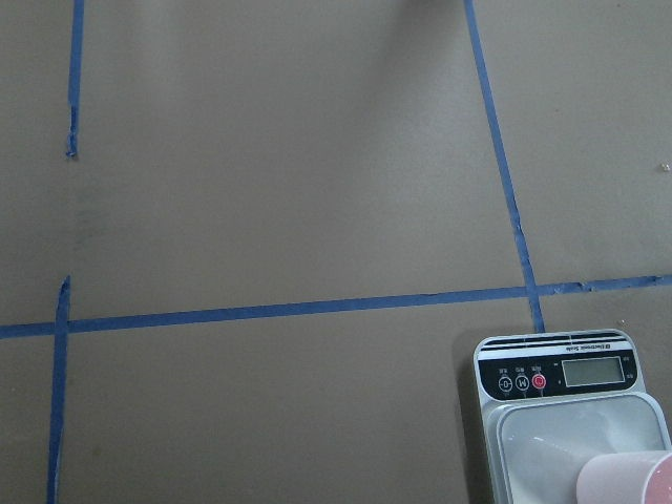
Query: Report the point-to-point distance between the spot at pixel [327, 71] and the scale at [557, 374]. (Unit: centimeters) Tell me briefly.
Result: The spot at pixel [327, 71] and the scale at [557, 374] are 34.9 centimetres apart.
Query: What distance separates the spot at pixel [592, 394] from the camera, in centimeters? Tell me briefly.
Result: In this image, the depth of the spot at pixel [592, 394] is roughly 40.4 centimetres.
Query: Compute the depth of the scale at [557, 374] in camera coordinates. (Unit: centimeters) Tell me briefly.
Result: Along the camera's viewing axis, the scale at [557, 374] is 40.7 centimetres out.
